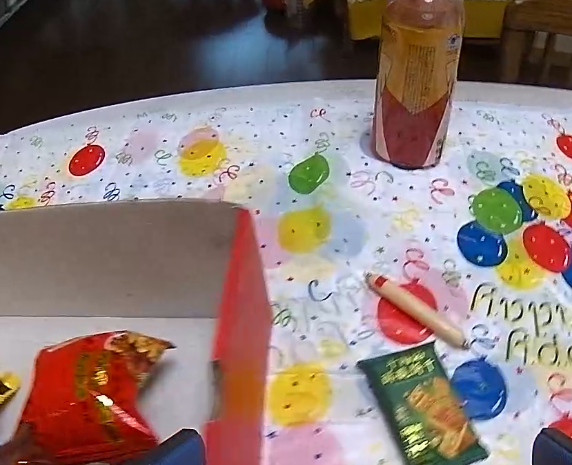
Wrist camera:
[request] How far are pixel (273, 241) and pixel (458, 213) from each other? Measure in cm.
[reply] 15.2
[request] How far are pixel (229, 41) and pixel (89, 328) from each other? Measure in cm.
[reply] 212.8
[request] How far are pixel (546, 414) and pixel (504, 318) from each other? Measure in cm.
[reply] 7.7
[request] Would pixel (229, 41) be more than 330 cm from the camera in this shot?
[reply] No.
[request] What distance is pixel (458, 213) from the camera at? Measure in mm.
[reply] 407
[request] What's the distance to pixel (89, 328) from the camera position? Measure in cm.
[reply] 36.0
